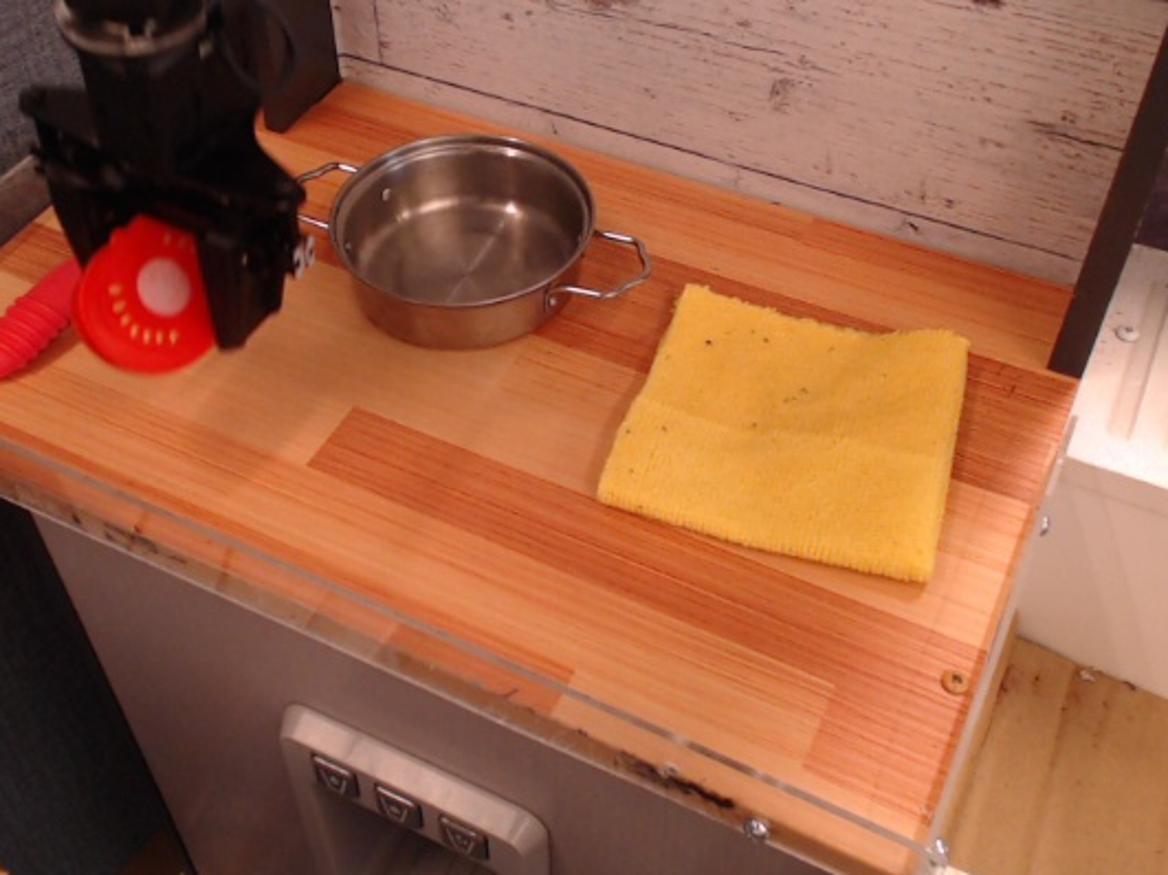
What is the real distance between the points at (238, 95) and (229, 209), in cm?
3.7
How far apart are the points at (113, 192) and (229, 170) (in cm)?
5.1
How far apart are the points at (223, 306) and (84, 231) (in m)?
0.05
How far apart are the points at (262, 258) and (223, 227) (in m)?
0.01
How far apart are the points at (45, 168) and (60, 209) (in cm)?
1.5
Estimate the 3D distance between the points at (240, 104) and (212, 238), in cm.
4.5
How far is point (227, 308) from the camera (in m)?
0.41
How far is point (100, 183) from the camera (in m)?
0.42
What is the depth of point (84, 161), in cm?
41.8
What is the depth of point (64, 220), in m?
0.43
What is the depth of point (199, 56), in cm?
38.3
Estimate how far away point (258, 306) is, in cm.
43.5
